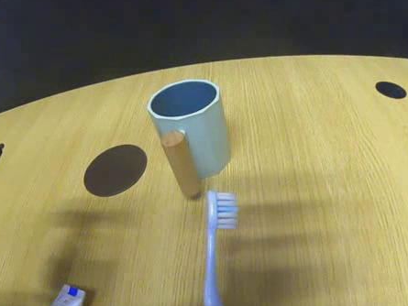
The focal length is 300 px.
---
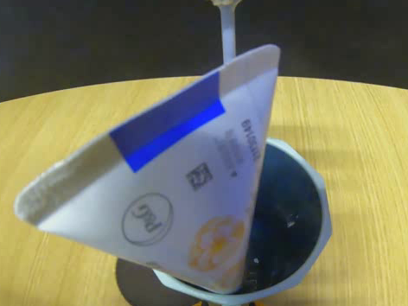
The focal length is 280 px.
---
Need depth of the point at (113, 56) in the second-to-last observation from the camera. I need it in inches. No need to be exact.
roughly 21 in
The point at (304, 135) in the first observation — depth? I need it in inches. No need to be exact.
roughly 14 in
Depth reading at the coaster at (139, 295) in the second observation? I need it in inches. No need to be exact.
roughly 7 in
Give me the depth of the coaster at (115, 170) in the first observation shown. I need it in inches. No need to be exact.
roughly 15 in
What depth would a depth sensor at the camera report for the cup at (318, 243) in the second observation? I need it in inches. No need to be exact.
roughly 4 in
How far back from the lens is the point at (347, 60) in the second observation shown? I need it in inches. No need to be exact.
roughly 11 in
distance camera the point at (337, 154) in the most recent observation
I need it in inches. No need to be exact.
roughly 9 in
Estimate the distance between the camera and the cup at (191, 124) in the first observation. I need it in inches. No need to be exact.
roughly 11 in
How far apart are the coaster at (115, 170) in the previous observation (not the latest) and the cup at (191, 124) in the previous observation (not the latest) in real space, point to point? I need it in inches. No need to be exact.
roughly 6 in
